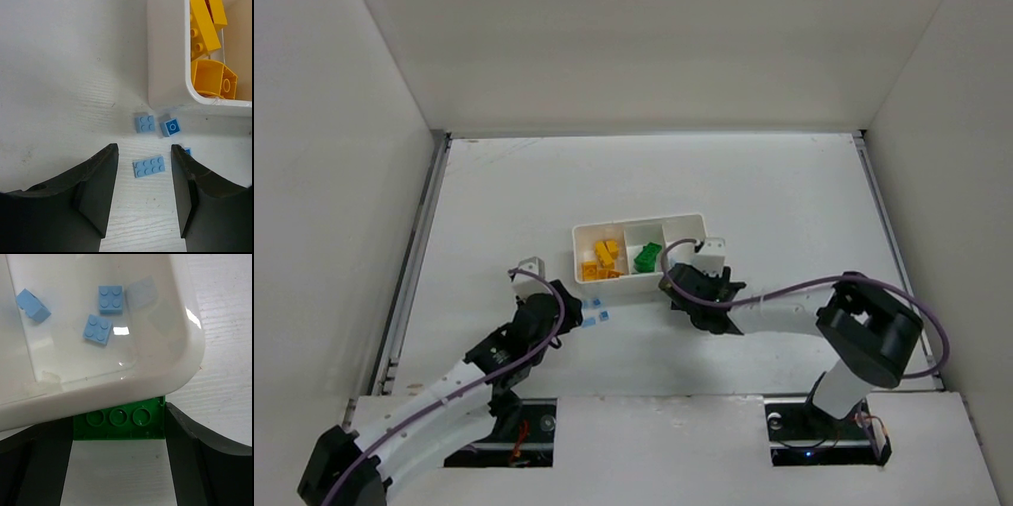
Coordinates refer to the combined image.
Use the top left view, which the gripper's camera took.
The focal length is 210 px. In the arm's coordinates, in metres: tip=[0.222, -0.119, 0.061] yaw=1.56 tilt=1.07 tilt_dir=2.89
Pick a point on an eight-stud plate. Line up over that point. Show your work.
Eight-stud plate: at (148, 165)
Going straight down, the gripper lands at: (124, 149)
Error right in the picture: about 0.025 m
Error up in the picture: about -0.017 m
Picture right, in the arm's axes = (cos(yaw), sin(yaw)) = (cos(1.56), sin(1.56)) = (0.011, 1.000)
Picture up, in the arm's axes = (-sin(yaw), cos(yaw)) = (-1.000, 0.011)
Move = error right * picture right + error up * picture up = 0.025 * (0.011, 1.000) + (-0.017) * (-1.000, 0.011) = (0.017, 0.025) m
New position = tip + move = (0.222, -0.119) + (0.017, 0.025) = (0.239, -0.094) m
Length of the move = sqrt(0.017^2 + 0.025^2) = 0.030 m
Lined up before moving (within 0.02 m)? 0.030 >= 0.02, so no
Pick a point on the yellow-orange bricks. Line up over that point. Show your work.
Yellow-orange bricks: at (205, 29)
Going straight down, the gripper lands at: (124, 149)
Error right in the picture: about 0.072 m
Error up in the picture: about 0.120 m
Picture right, in the arm's axes = (cos(yaw), sin(yaw)) = (cos(1.56), sin(1.56)) = (0.011, 1.000)
Picture up, in the arm's axes = (-sin(yaw), cos(yaw)) = (-1.000, 0.011)
Move = error right * picture right + error up * picture up = 0.072 * (0.011, 1.000) + 0.120 * (-1.000, 0.011) = (-0.119, 0.073) m
New position = tip + move = (0.222, -0.119) + (-0.119, 0.073) = (0.103, -0.046) m
Length of the move = sqrt((-0.119)^2 + 0.073^2) = 0.140 m
Lined up before moving (within 0.02 m)? 0.140 >= 0.02, so no
